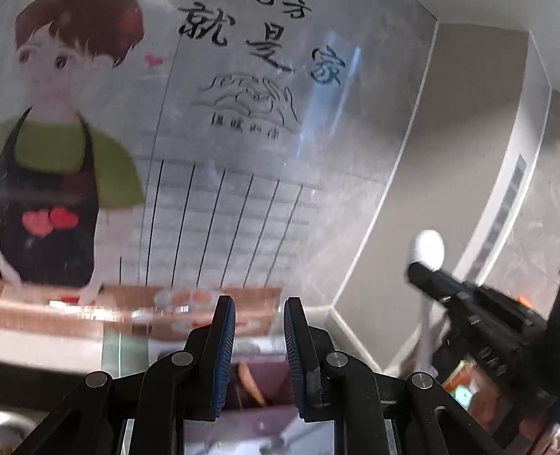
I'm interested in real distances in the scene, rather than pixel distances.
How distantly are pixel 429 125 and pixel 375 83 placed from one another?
12.5cm

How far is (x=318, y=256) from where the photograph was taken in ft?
1.679

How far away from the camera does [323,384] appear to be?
0.235ft

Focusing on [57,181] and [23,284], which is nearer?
[57,181]

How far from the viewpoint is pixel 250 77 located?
0.312 metres

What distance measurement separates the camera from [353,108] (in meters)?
0.394

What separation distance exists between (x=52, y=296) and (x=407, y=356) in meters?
0.627

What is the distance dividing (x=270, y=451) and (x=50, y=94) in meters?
0.544

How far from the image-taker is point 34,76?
19.4 cm

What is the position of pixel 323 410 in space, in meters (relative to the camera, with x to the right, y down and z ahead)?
(0.013, 0.049, 0.065)

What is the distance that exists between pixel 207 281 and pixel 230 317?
0.344 metres

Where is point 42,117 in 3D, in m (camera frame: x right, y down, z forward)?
(-0.268, -0.128, 0.221)

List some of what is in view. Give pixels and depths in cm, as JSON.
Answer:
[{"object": "cartoon sticker", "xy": [62, 147], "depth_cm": 25.1}, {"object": "brown utensil", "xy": [249, 383], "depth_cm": 32.9}]

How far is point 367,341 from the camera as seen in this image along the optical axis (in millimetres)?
506

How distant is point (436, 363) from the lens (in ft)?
1.261

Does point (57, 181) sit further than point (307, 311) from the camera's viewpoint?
No

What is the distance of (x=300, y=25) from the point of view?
0.299 m

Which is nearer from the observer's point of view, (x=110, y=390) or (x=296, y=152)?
(x=110, y=390)
